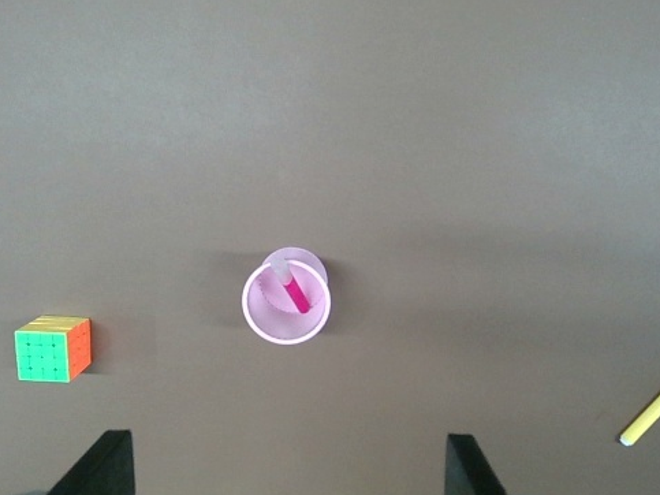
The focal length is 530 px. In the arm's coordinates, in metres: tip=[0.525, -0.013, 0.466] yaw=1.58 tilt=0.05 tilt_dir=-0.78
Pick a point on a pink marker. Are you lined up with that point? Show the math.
Pink marker: pixel (297, 294)
Where the gripper would land: (330, 267)
Offset right in the image ~ -0.039 m
Offset up in the image ~ -0.028 m
Image right, in the arm's axes = (cos(yaw), sin(yaw)) = (cos(1.58), sin(1.58)) = (-0.009, 1.000)
Image up, in the arm's axes = (-sin(yaw), cos(yaw)) = (-1.000, -0.009)
Move = offset right * image right + offset up * image up = -0.039 * (-0.009, 1.000) + (-0.028) * (-1.000, -0.009) = (0.028, -0.039) m
Target = tip + move = (0.525, -0.013) + (0.028, -0.039) = (0.553, -0.052) m
Length of the move = sqrt(0.028**2 + (-0.039)**2) = 0.048 m
Lined up (within 0.02 m)? 0.048 >= 0.02, so no
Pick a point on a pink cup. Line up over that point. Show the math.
Pink cup: pixel (272, 315)
Where the gripper would land: (330, 267)
Offset right in the image ~ -0.066 m
Offset up in the image ~ -0.049 m
Image right, in the arm's axes = (cos(yaw), sin(yaw)) = (cos(1.58), sin(1.58)) = (-0.009, 1.000)
Image up, in the arm's axes = (-sin(yaw), cos(yaw)) = (-1.000, -0.009)
Move = offset right * image right + offset up * image up = -0.066 * (-0.009, 1.000) + (-0.049) * (-1.000, -0.009) = (0.050, -0.066) m
Target = tip + move = (0.525, -0.013) + (0.050, -0.066) = (0.575, -0.079) m
Length of the move = sqrt(0.050**2 + (-0.066)**2) = 0.083 m
Lined up to begin with (within 0.02 m)? 0.083 >= 0.02, so no
